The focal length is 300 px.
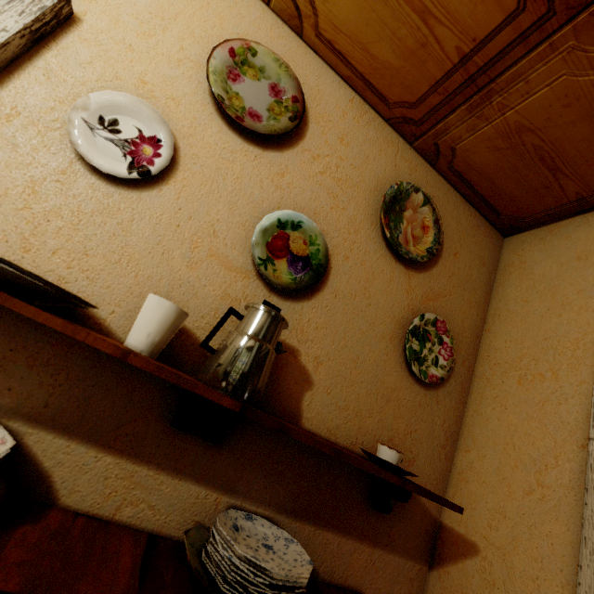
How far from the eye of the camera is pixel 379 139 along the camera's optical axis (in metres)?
1.37

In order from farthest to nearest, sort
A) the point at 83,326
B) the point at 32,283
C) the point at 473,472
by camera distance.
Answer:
the point at 473,472
the point at 83,326
the point at 32,283

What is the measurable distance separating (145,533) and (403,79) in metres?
1.78

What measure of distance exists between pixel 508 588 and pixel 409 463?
0.42 meters

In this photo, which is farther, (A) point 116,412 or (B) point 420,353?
(B) point 420,353

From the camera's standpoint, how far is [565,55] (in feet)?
3.17

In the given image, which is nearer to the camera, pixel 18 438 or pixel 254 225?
pixel 18 438

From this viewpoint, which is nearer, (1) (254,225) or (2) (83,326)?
(2) (83,326)

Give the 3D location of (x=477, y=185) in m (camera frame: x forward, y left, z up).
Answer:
(1.49, -0.91, 0.56)

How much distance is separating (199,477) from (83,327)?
53 cm

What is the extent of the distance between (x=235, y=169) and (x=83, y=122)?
1.44ft

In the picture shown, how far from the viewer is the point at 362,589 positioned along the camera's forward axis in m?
1.02

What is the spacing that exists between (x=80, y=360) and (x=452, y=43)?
5.16 ft

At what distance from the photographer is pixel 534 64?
1017 millimetres

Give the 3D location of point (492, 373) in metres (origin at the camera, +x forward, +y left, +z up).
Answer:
(1.35, -0.89, -0.35)

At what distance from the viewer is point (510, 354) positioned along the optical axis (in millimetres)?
1323

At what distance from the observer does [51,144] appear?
0.81m

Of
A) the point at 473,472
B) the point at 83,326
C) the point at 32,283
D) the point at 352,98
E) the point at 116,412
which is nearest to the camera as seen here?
the point at 32,283

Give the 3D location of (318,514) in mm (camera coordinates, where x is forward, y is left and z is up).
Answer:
(990, -73, -726)

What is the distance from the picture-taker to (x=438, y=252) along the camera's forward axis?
1.44m

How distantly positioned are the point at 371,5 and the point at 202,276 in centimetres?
114

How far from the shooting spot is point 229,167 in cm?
103

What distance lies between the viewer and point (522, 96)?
1.11m
